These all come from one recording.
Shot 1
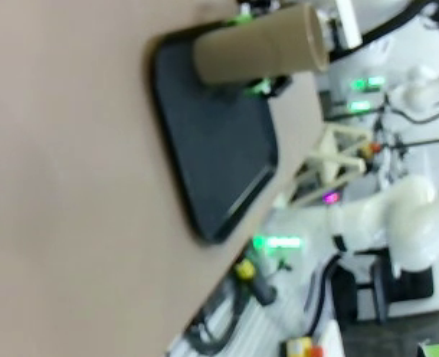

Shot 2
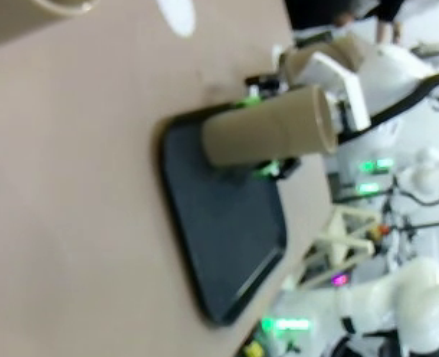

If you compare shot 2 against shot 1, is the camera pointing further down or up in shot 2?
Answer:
Up
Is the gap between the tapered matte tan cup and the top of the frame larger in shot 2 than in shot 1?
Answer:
Yes
